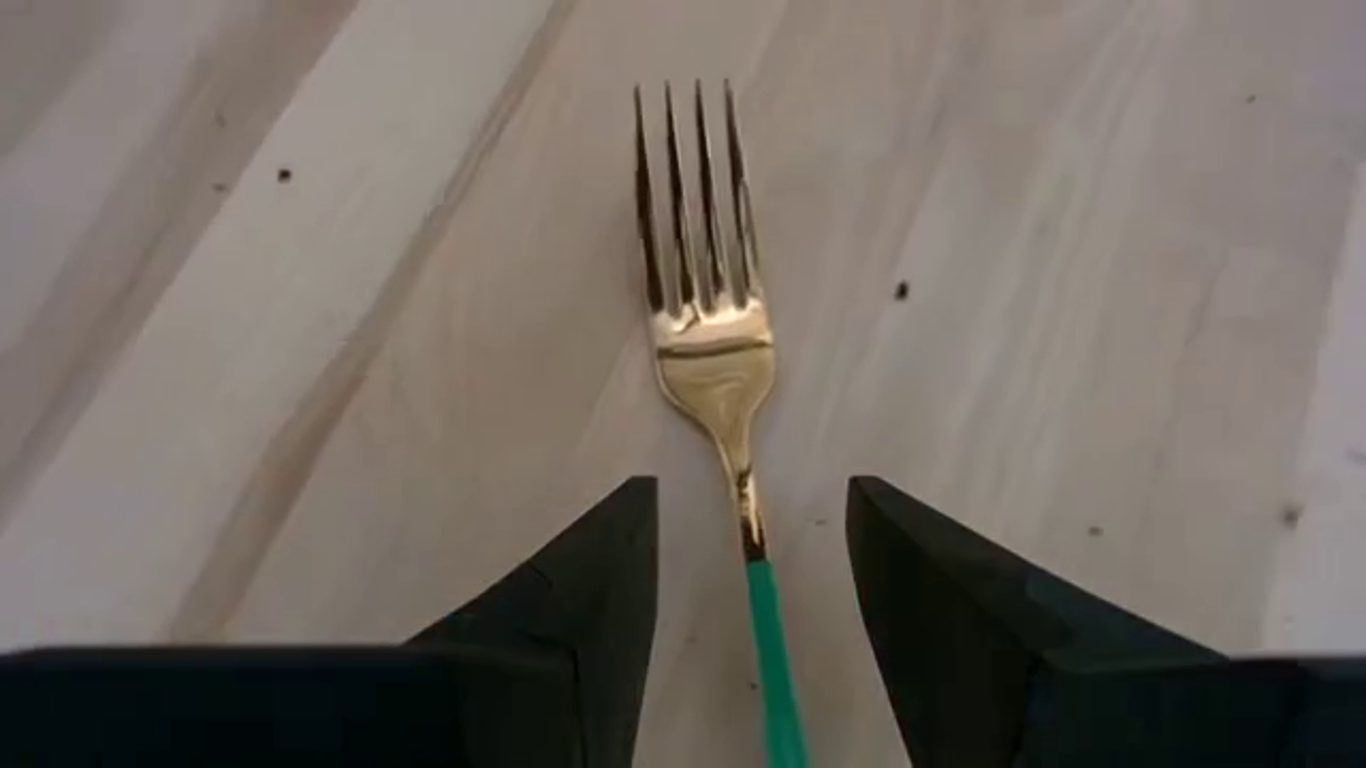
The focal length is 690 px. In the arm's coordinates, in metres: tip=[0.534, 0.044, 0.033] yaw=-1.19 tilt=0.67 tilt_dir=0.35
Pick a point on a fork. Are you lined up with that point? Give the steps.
Fork: pixel (705, 321)
Spot straight below the gripper: (733, 524)
Gap right in the picture: about -0.005 m
Gap up in the picture: about 0.041 m
Picture right, in the arm's axes = (cos(yaw), sin(yaw)) = (cos(-1.19), sin(-1.19)) = (0.372, -0.928)
Picture up, in the arm's axes = (-sin(yaw), cos(yaw)) = (0.928, 0.372)
Move = gap right * picture right + gap up * picture up = -0.005 * (0.372, -0.928) + 0.041 * (0.928, 0.372) = (0.036, 0.020) m
Target = tip + move = (0.534, 0.044) + (0.036, 0.020) = (0.570, 0.064) m
Distance to move = sqrt(0.036^2 + 0.020^2) = 0.041 m
Lined up (within 0.02 m)? 0.041 >= 0.02, so no
